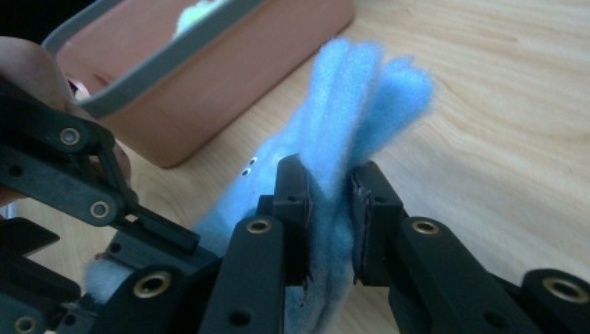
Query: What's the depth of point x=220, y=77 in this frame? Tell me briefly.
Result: Roughly 23.6 cm from the viewpoint.
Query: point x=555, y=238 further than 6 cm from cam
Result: yes
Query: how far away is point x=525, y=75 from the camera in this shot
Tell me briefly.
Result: Somewhere near 20.1 cm.
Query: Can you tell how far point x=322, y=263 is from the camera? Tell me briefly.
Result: Estimated at 8.6 cm.
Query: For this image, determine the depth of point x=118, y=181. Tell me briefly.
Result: About 9.1 cm.
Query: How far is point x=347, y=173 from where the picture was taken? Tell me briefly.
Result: Close to 9.2 cm.
